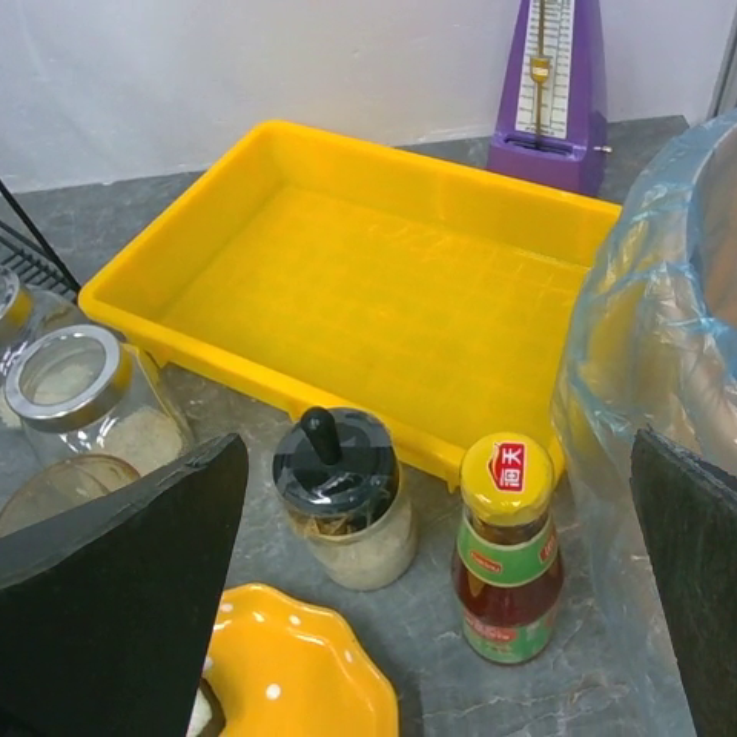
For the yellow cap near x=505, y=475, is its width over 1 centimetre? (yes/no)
Yes.
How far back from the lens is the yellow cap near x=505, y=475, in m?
0.230 metres from the camera.
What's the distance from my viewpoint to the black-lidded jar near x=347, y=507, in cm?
Estimated at 31.7 centimetres.
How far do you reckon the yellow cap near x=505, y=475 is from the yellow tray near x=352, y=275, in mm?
Just about 359 millimetres.
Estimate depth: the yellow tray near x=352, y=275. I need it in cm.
Around 55.7 centimetres.
